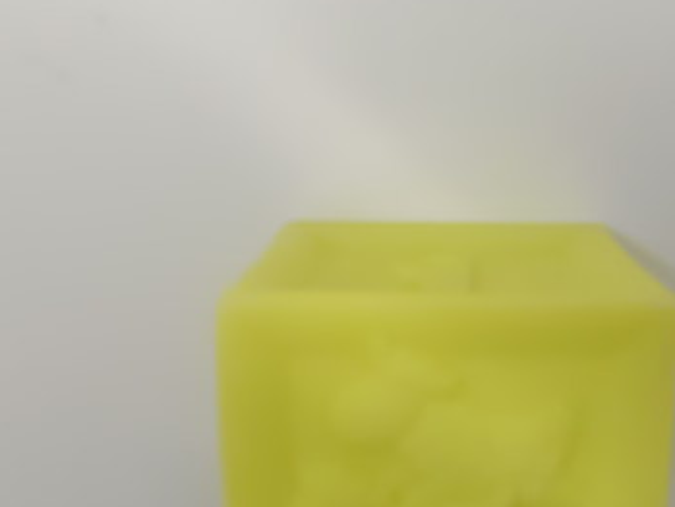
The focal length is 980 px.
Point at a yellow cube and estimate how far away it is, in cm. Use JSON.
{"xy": [447, 391], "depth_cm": 11.5}
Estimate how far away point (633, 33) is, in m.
0.154
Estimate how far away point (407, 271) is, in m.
0.126
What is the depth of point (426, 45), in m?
0.154
